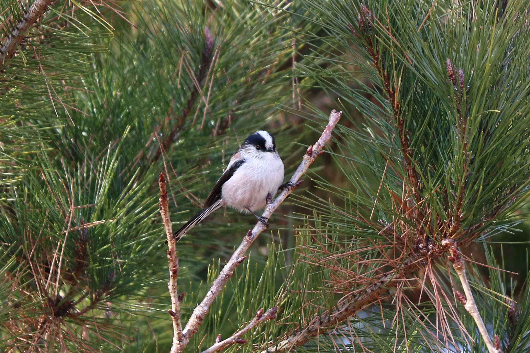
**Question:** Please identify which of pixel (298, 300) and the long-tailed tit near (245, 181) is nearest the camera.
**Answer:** Pixel (298, 300)

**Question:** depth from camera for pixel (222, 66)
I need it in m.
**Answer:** ~0.456 m

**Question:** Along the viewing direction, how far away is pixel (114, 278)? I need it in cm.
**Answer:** ~41.3 cm

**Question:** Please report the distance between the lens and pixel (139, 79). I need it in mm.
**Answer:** ~469 mm

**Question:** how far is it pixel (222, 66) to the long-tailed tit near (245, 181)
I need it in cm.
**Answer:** ~11.9 cm

